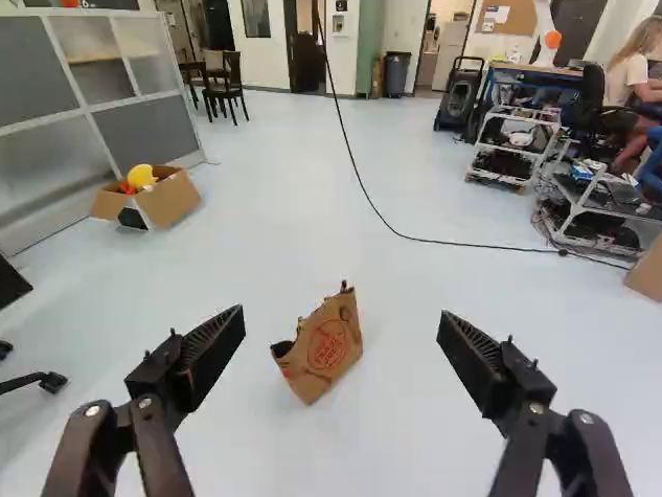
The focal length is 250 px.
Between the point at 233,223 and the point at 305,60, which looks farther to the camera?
the point at 305,60

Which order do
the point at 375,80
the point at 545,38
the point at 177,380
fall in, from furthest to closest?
the point at 375,80 → the point at 545,38 → the point at 177,380

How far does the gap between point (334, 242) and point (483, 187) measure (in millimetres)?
1659

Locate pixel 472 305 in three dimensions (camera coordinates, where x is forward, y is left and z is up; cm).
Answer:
(125.7, -72.6, -29.0)

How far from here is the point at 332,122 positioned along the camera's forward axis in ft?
14.128

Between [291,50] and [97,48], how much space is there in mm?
5840

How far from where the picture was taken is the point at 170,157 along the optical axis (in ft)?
8.073

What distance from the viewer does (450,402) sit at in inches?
35.20

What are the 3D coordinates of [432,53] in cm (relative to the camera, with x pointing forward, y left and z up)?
(623.3, -250.9, 482.4)

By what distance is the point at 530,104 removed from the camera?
132.40 inches

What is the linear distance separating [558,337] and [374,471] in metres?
1.025

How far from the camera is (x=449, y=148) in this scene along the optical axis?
10.757 feet

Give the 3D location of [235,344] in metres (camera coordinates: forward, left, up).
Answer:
(0.172, 0.065, -0.066)

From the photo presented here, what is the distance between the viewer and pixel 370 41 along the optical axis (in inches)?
226.20

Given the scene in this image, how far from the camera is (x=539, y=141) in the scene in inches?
80.45

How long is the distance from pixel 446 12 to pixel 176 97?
6.589 metres

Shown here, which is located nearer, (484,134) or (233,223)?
(233,223)

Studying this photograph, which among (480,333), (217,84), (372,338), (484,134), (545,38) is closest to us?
(480,333)

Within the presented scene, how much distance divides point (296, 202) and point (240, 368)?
4.620ft

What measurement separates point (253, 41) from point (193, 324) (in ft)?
25.480

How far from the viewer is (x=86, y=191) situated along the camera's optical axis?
6.338 ft

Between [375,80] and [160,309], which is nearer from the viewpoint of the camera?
[160,309]

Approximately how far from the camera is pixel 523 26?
16.715 ft
